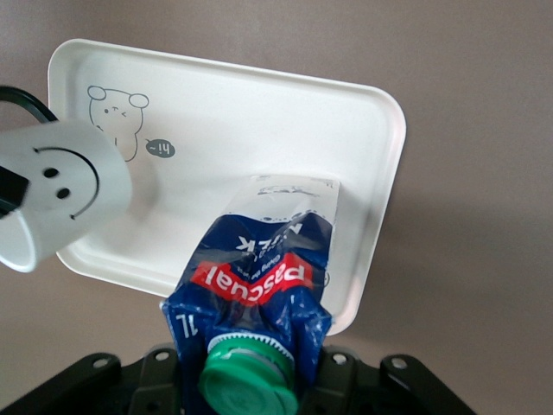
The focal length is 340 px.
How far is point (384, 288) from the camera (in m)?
0.294
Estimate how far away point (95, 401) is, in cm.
10.3
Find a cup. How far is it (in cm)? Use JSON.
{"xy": [56, 185], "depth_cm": 22.0}
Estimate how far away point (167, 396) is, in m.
0.091
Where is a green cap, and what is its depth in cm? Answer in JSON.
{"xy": [251, 379], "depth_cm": 10.4}
